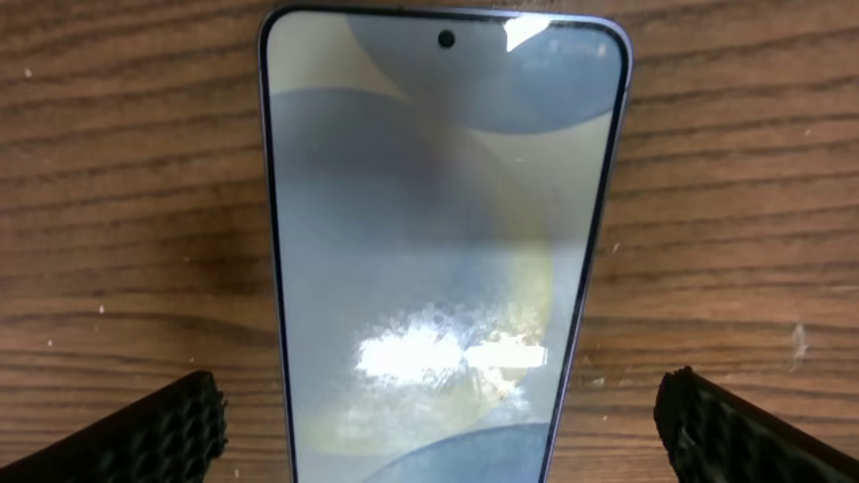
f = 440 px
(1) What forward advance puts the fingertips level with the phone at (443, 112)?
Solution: 2.3 cm forward.
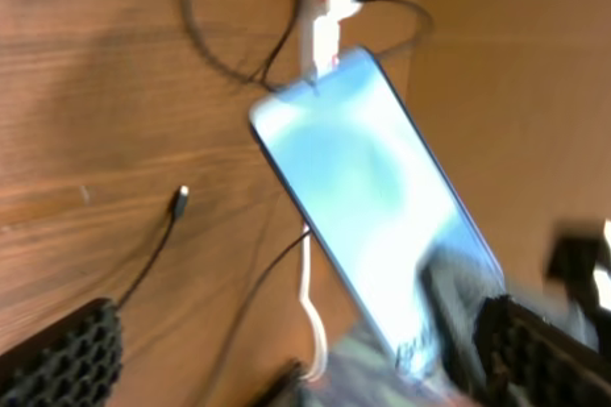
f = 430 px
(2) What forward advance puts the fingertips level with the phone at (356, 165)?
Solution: 12.3 cm forward.
